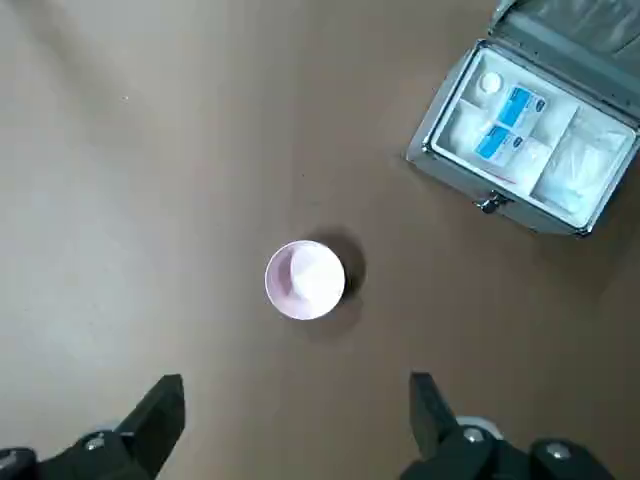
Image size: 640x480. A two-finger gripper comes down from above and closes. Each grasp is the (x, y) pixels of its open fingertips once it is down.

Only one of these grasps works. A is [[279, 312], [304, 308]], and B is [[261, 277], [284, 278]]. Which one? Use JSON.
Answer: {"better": "B", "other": "finger_hits_object"}

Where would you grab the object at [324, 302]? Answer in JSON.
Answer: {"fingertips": [[262, 264], [284, 270]]}

